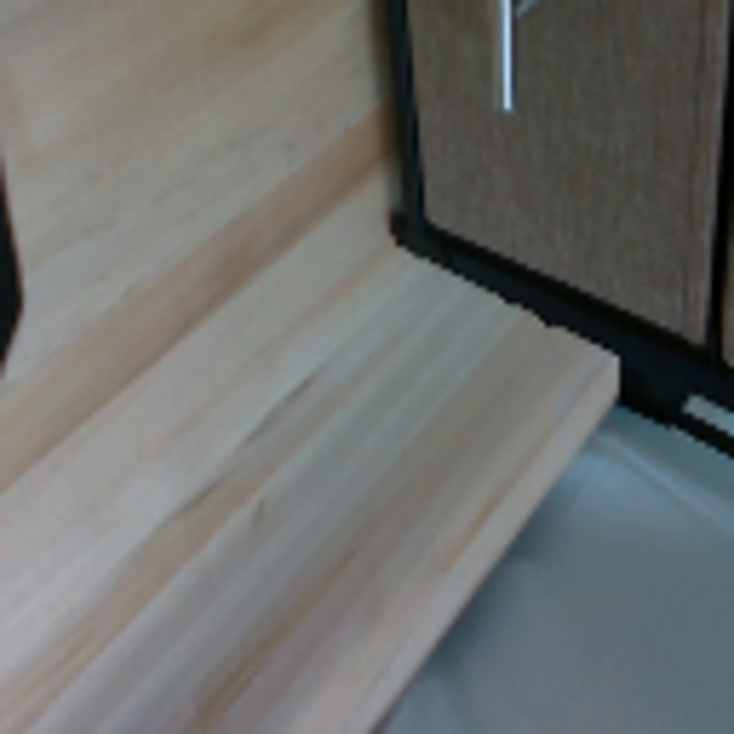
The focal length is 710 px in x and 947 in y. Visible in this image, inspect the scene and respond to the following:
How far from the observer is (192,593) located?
475 mm

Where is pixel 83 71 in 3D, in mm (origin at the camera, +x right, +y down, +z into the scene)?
(-144, -111, 361)

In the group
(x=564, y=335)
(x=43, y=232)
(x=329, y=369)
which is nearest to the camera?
(x=43, y=232)

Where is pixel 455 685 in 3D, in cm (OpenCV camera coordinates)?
(8.3, 22.6, 67.2)

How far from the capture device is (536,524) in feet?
2.536

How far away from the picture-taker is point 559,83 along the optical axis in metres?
0.373

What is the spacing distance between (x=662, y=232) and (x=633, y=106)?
0.162 feet

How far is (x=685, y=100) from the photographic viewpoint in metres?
0.327

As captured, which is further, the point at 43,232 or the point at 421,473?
the point at 421,473

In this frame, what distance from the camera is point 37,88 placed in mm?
349

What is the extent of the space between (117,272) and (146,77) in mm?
81

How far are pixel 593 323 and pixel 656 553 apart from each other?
407mm

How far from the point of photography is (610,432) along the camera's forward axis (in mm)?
843

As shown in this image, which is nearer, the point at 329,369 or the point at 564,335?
the point at 329,369

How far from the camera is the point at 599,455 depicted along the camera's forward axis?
82.3 centimetres

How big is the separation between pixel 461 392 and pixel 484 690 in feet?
0.707

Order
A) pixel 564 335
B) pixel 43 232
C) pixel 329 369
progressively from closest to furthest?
pixel 43 232 < pixel 329 369 < pixel 564 335

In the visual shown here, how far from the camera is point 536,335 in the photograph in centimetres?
68.4

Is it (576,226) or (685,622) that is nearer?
(576,226)

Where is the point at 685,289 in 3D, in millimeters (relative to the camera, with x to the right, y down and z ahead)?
(159, -28, 358)

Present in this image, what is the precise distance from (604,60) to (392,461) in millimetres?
305

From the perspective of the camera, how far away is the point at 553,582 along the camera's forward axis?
0.727 meters

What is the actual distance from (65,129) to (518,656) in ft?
1.736
